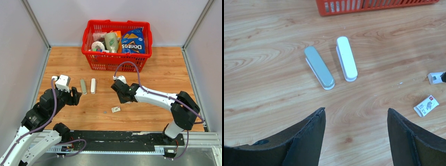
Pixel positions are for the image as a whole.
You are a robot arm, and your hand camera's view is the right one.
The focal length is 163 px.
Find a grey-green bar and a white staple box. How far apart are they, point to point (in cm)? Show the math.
Grey-green bar: at (319, 72), depth ≈ 36.5 cm
White staple box: at (426, 105), depth ≈ 39.9 cm
Gap across the image ≈ 26.5 cm
Depth gap = 39.9 - 36.5 = 3.4 cm
Distance = √(gap across the image² + depth gap²) = √(26.5² + 3.4²) = 26.7 cm
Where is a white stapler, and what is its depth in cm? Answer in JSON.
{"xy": [347, 58], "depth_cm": 38.0}
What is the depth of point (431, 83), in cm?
43.3
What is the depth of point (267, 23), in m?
0.430
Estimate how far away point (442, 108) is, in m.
0.423
